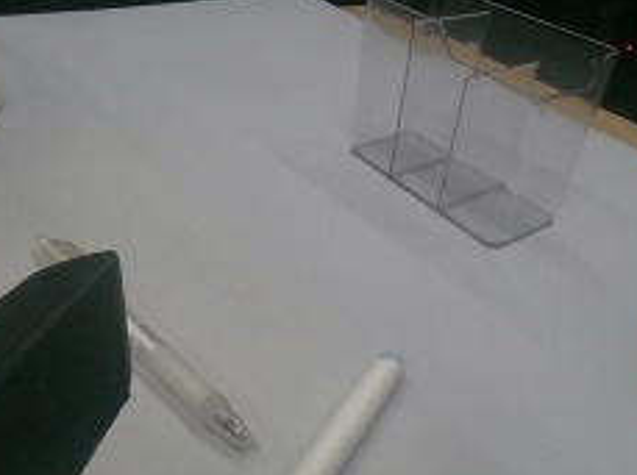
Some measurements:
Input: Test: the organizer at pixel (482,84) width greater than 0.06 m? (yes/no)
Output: yes
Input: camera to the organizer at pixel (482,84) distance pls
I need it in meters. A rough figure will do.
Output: Somewhere near 0.29 m.
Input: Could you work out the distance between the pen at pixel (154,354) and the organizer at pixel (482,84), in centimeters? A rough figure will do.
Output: roughly 20 cm
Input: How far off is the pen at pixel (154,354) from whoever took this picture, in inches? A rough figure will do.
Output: 9 in.
